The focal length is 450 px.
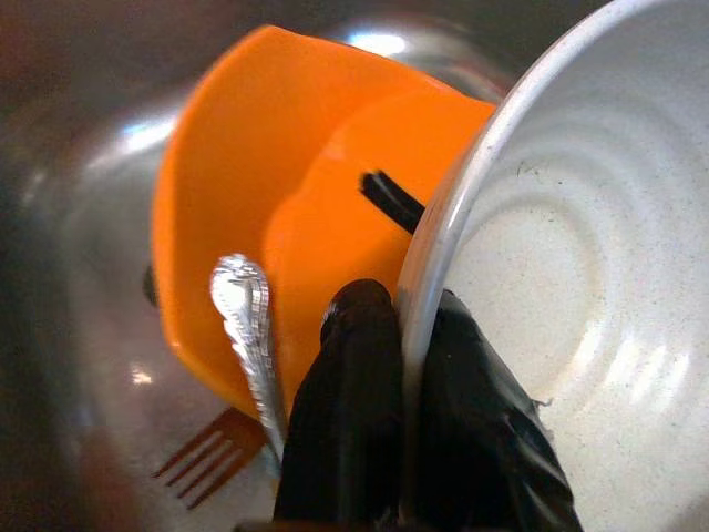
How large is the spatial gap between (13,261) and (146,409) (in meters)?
0.094

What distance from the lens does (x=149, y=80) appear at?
0.811ft

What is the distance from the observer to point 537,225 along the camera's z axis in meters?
0.131

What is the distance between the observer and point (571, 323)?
14.8cm

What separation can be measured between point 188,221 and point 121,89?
128 mm

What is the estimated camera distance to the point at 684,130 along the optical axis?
4.82 inches

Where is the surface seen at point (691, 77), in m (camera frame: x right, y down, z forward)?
(0.082, -0.047, 0.108)

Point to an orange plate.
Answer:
(245, 211)

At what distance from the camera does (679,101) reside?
0.376 feet

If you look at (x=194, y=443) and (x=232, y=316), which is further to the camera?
(x=194, y=443)

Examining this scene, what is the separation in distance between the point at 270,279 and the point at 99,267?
10.9 centimetres

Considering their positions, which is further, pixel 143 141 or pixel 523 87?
pixel 143 141

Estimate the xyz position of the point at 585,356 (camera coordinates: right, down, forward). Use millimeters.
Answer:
(78, 30, 152)

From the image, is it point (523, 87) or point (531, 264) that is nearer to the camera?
point (523, 87)

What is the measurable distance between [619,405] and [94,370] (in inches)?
8.43

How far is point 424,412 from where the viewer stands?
0.065 meters

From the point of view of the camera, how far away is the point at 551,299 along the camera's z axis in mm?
142

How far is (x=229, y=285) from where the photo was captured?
15.2 cm
